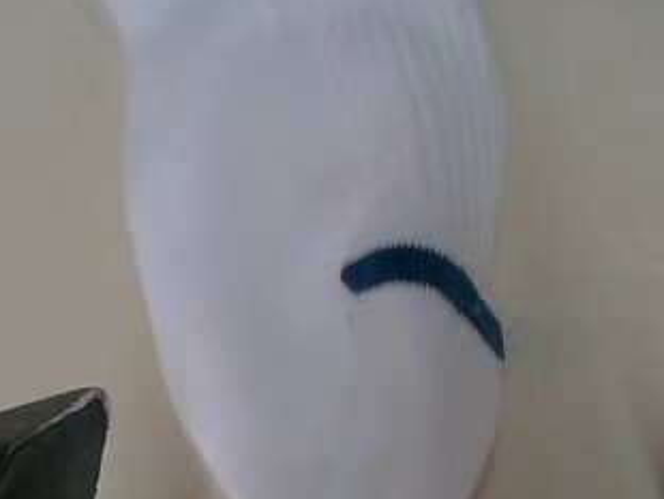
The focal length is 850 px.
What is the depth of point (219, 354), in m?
0.143
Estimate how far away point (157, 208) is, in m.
0.162
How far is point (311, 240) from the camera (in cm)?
13.8
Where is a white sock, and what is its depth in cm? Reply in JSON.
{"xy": [315, 281], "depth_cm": 13.2}
